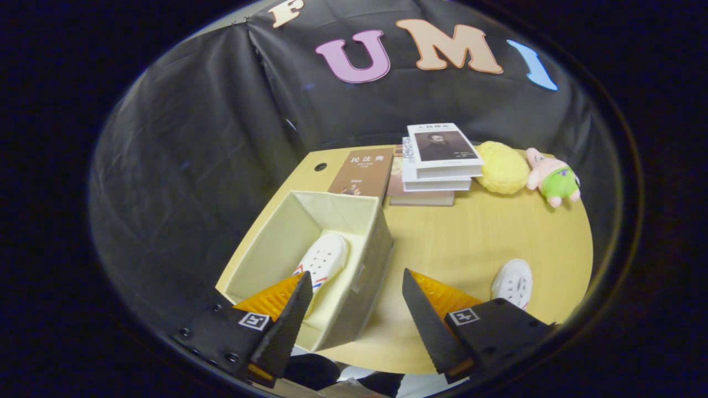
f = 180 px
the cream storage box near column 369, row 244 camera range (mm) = 239
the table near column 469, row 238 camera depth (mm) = 345
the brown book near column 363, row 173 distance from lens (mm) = 546
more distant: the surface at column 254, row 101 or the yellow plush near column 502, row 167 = surface at column 254, row 101
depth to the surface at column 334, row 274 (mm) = 344
